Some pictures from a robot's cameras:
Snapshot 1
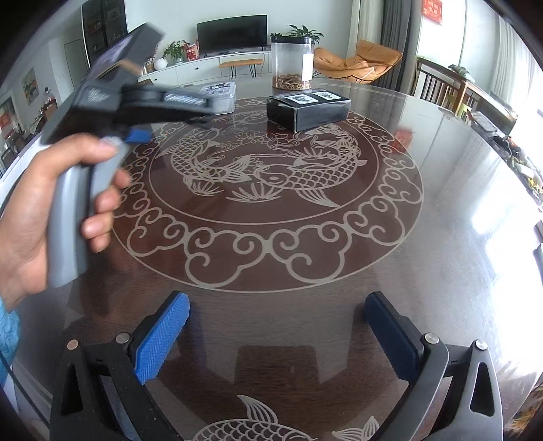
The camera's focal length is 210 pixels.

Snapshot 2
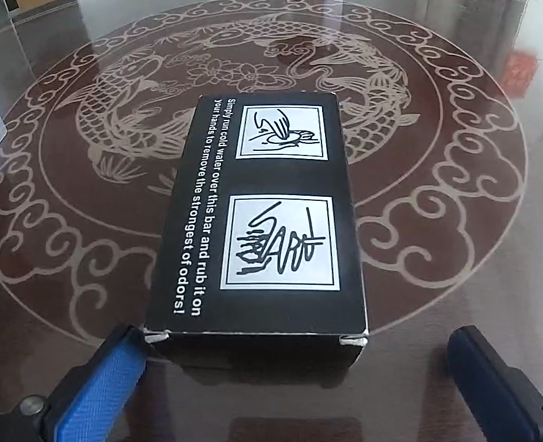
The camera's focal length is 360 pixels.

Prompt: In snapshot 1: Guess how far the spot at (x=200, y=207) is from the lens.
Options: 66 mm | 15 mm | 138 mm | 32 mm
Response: 138 mm

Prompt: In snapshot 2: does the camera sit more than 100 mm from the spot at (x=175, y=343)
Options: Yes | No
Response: No

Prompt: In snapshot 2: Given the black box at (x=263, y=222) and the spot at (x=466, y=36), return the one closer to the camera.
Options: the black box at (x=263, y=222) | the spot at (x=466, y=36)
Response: the black box at (x=263, y=222)

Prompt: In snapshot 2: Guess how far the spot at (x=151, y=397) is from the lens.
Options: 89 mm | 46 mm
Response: 89 mm

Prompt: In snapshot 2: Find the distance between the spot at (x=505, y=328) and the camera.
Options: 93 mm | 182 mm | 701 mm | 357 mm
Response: 93 mm

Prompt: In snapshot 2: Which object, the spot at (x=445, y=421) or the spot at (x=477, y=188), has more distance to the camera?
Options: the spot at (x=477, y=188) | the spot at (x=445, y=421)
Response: the spot at (x=477, y=188)

